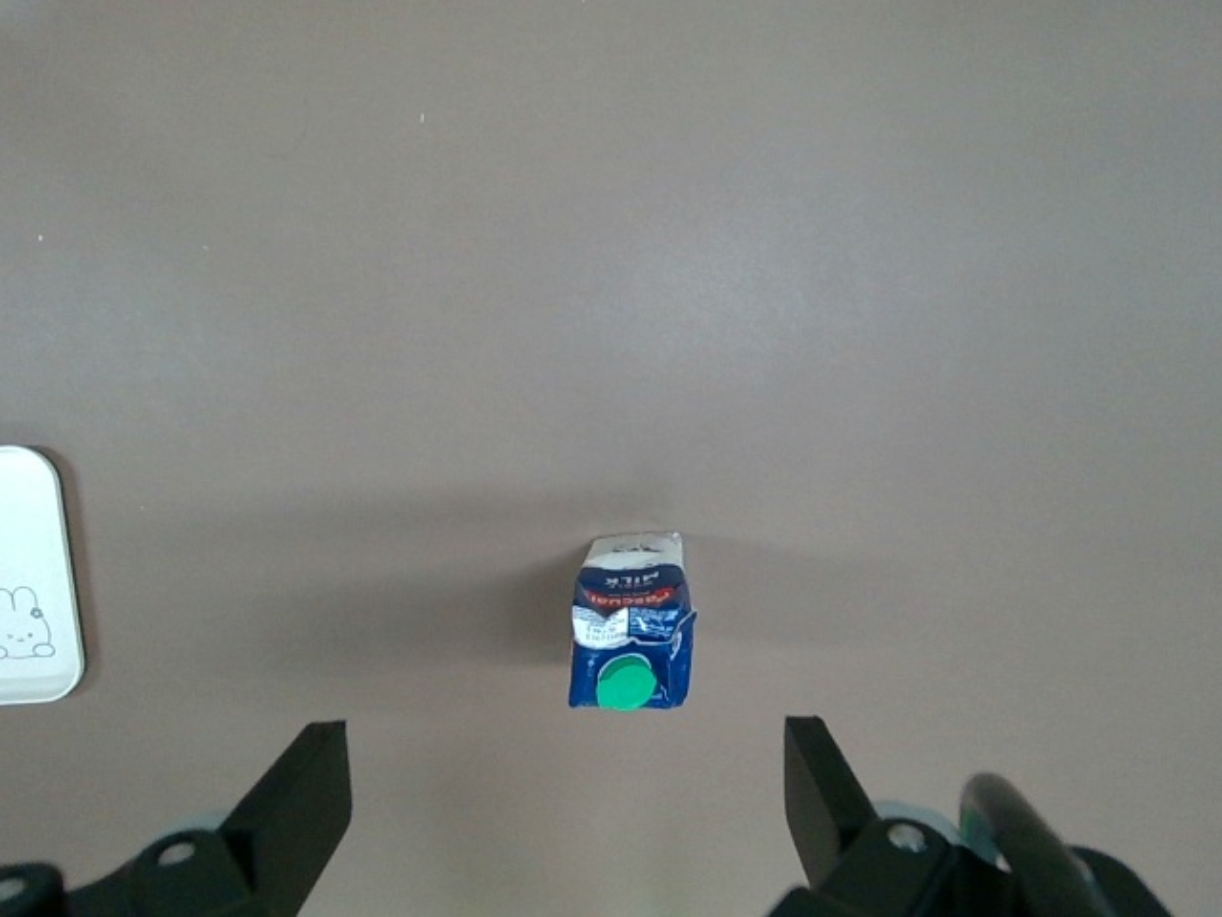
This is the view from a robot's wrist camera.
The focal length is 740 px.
The width across the green cap at 625,679 works out to 0.03 metres.
Along the camera's viewing axis, the green cap at 625,679 is 0.42 metres out.
